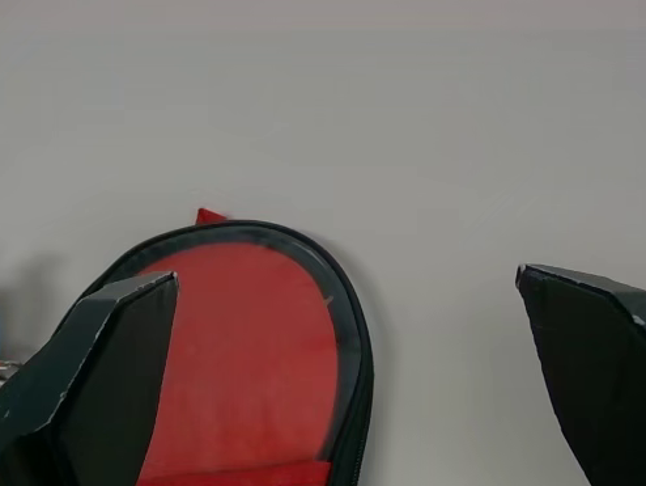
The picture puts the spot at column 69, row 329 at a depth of 0.068m.
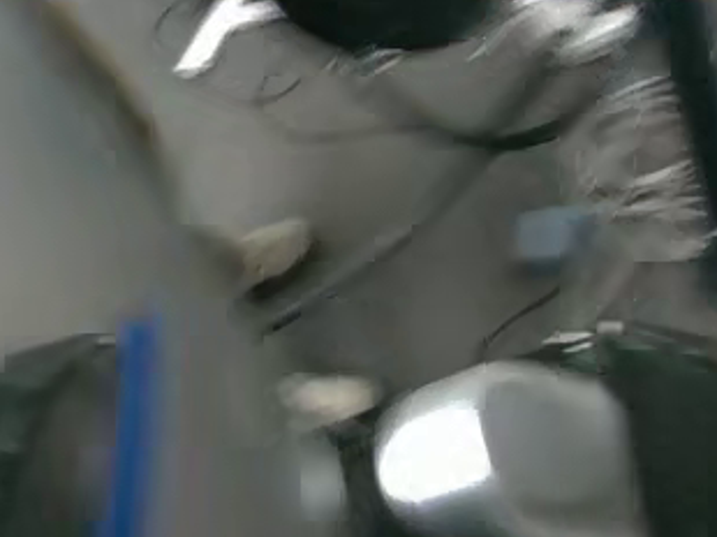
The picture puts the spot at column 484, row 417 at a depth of 0.393m.
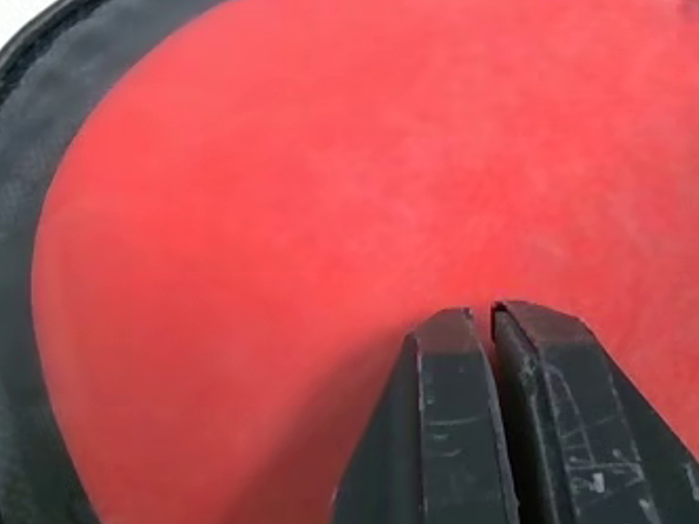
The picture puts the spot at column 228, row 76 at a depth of 0.138m.
